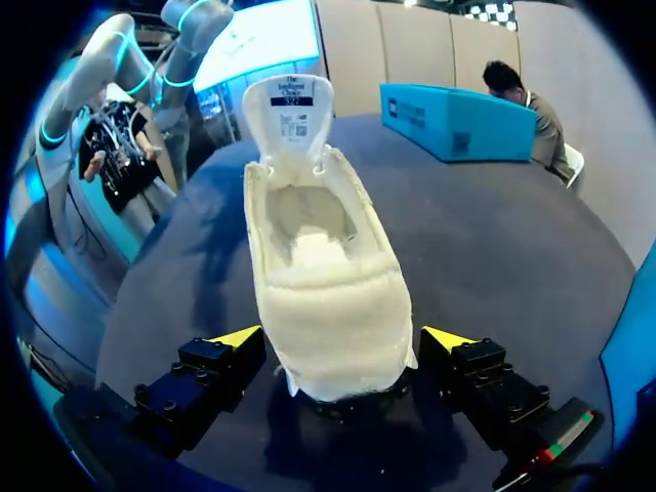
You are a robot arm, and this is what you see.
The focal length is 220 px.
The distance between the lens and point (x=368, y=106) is 168.1 centimetres.
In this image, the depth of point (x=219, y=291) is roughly 20.5 centimetres.
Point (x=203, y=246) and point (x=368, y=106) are 201.0 centimetres apart.
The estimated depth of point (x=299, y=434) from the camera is 10.8 centimetres.
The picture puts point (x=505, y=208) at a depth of 24.4 centimetres.
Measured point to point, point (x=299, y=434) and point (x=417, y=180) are 34.8 centimetres apart.
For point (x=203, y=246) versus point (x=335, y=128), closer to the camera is point (x=203, y=246).
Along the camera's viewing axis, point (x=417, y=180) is 31.4 centimetres out.
